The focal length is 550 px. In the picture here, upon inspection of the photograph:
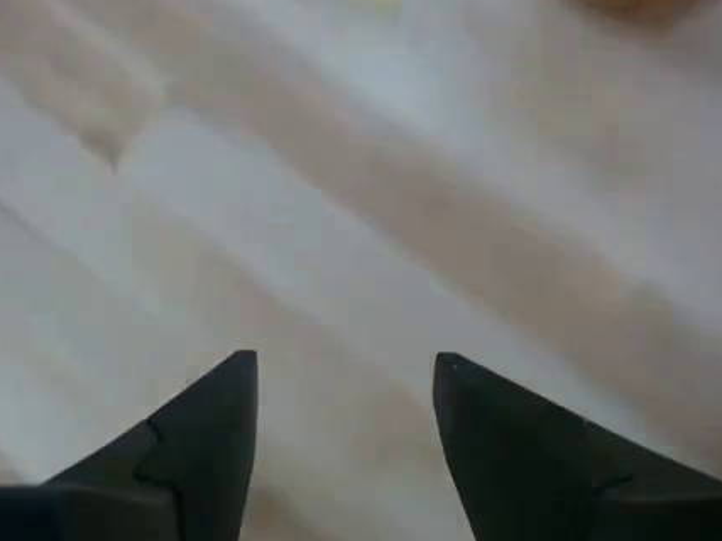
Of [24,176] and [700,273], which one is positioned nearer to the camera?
[700,273]

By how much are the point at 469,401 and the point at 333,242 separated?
0.446 feet

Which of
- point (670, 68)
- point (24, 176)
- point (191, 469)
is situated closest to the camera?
point (191, 469)

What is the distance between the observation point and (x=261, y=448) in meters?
0.224

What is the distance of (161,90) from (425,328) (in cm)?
14.7

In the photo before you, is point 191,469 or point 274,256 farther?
point 274,256

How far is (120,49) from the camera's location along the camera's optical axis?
226mm

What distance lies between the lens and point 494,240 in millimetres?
214

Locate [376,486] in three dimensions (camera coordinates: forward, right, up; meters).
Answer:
(0.220, 0.005, -0.086)

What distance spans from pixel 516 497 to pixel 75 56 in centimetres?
24.5

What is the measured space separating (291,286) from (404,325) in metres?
0.048

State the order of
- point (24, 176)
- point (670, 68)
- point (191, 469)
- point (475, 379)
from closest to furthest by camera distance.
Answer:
point (191, 469) < point (475, 379) < point (670, 68) < point (24, 176)

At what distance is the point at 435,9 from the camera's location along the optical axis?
0.214 m

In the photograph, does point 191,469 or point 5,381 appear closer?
point 191,469

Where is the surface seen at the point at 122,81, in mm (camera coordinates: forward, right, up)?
(227, -103, 81)

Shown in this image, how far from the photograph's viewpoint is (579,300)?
212 millimetres

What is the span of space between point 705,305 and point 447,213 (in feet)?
0.313

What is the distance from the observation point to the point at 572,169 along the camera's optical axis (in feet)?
0.692

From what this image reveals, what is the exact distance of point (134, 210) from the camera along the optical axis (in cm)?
22.7

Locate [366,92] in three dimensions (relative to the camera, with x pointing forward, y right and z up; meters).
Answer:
(0.217, 0.001, 0.070)

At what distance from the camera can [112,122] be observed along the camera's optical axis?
0.746 ft

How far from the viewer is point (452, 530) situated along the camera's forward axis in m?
0.217

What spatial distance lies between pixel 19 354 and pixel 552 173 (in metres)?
0.238
